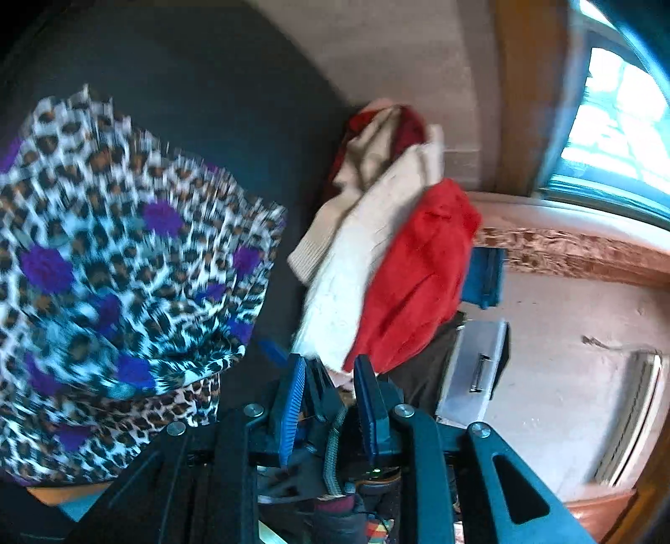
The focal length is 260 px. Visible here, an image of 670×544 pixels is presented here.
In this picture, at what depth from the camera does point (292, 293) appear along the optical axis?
1.092ft

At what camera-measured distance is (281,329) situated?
0.322 metres

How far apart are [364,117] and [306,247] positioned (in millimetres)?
258

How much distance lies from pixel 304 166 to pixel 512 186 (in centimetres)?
61.2

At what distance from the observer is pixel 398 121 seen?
1.109 feet

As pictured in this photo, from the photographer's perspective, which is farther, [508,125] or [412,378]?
[412,378]

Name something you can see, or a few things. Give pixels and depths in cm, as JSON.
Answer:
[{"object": "grey box", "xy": [473, 368], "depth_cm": 72.6}]

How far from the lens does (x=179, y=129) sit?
163mm

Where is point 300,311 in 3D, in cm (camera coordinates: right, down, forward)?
(-4.3, 2.9, 35.0)

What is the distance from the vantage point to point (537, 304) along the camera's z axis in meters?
0.905

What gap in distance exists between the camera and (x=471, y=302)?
769mm

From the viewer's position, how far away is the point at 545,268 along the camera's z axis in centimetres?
79.5

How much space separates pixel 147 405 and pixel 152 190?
17.6cm

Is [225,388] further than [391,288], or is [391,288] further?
[391,288]

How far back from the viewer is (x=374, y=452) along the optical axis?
0.064 metres

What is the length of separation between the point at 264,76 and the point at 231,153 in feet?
0.400

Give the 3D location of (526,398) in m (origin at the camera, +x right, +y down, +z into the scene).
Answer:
(0.863, 0.478, 0.824)

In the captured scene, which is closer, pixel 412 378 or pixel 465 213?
pixel 465 213
